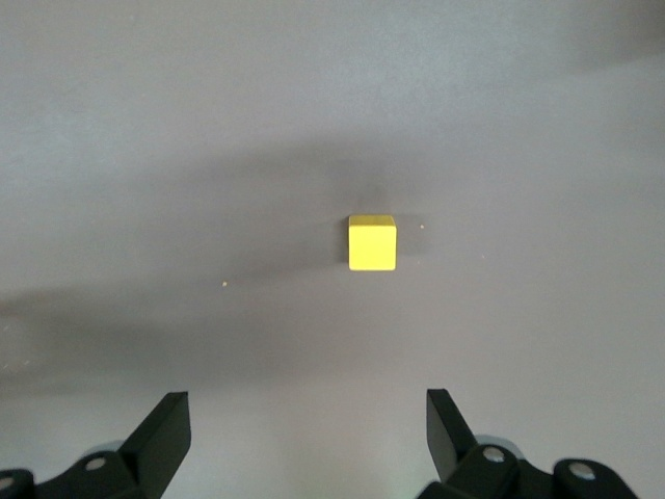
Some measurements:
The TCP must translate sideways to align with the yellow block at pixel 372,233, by 5.2cm to the right.
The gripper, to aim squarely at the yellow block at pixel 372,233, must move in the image up.
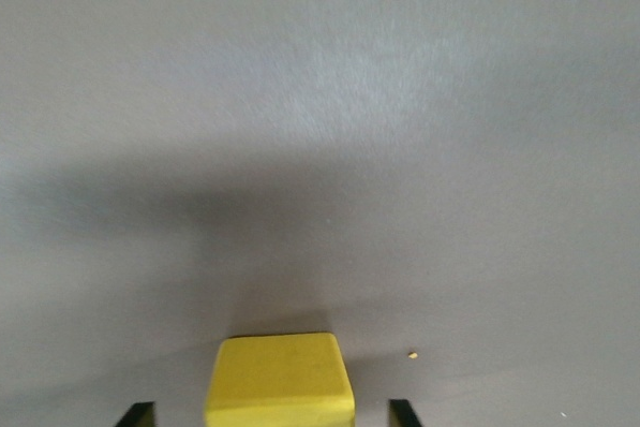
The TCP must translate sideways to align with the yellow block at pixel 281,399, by 0.5cm to the right.
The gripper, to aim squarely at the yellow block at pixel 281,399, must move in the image up.
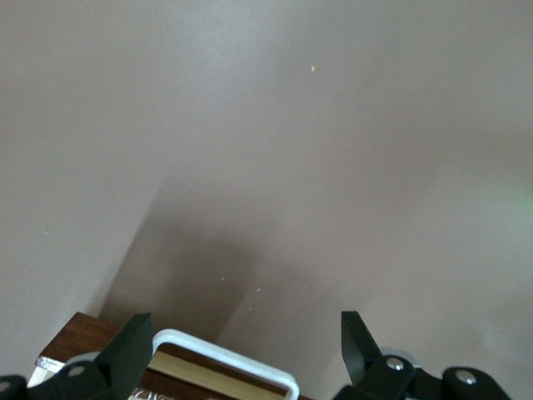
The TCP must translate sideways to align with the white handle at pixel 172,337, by 8.0cm to the left.
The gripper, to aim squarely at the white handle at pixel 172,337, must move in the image down.
